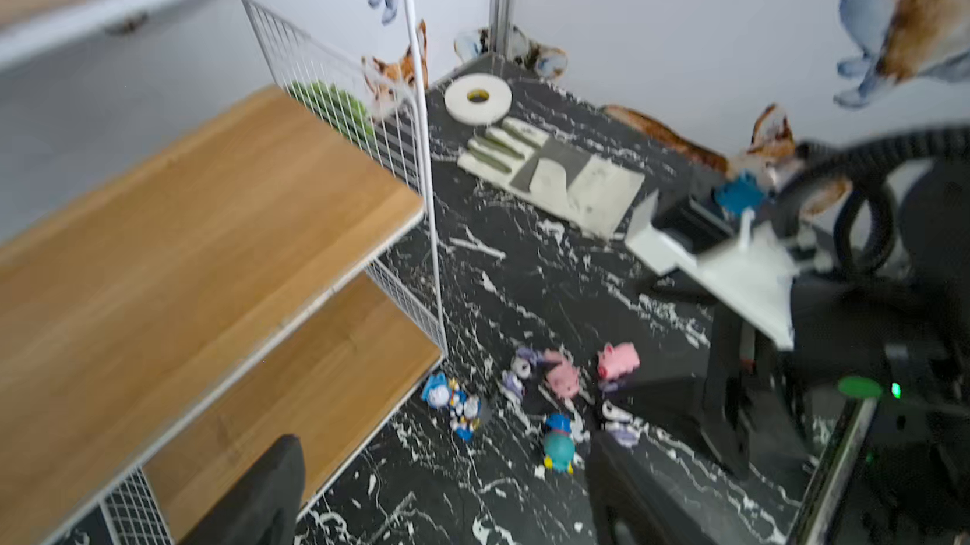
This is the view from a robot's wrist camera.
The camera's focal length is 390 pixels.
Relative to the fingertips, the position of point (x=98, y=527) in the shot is lower.
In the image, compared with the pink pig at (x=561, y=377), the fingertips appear lower.
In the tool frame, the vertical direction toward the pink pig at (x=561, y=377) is down.
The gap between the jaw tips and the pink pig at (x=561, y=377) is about 352 mm.
